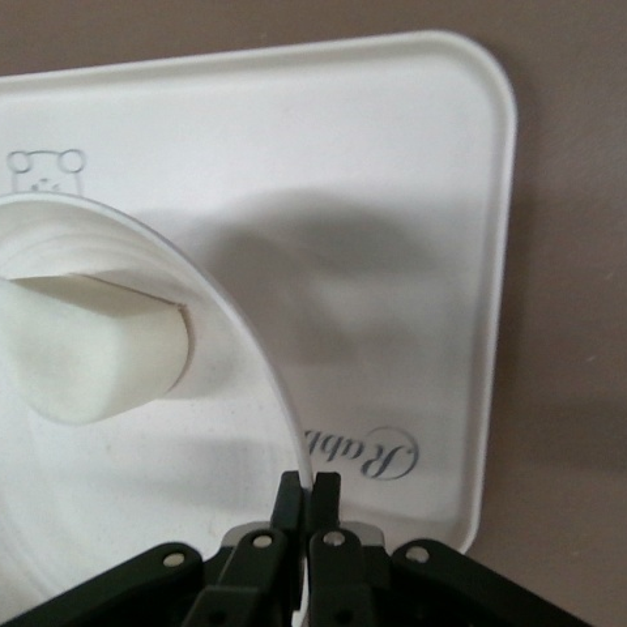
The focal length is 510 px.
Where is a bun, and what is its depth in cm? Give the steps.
Pixel: (86, 346)
Endpoints: (89, 277), (89, 422)
Apparent size = 422 - 277 = 145 px
Real size: about 4.9 cm
Distance from the camera = focal length * real size / apparent size = 510 * 4.9 / 145 = 17.2 cm
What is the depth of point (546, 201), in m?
0.187
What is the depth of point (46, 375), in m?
0.162
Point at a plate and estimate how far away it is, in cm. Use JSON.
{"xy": [93, 497], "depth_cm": 21.0}
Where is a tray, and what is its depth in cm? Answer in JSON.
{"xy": [354, 209], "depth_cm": 21.5}
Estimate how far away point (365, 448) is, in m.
0.235
